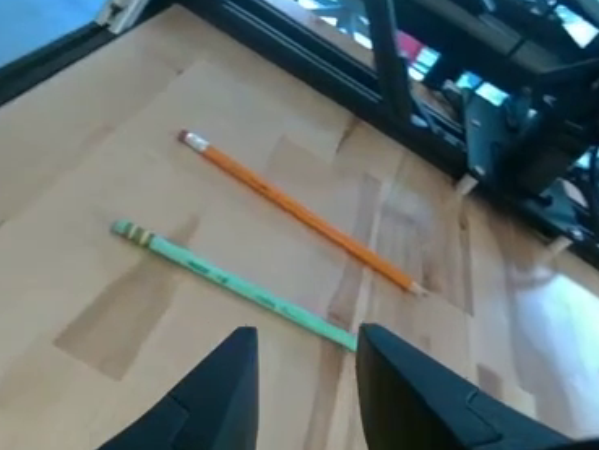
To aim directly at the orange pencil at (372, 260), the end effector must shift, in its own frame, down.
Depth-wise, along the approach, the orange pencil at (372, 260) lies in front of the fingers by 22.1 centimeters.
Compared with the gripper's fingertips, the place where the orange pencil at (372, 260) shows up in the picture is higher.
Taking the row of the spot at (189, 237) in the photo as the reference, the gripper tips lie below it.
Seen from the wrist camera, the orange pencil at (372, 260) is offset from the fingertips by 6.6 centimeters to the right.
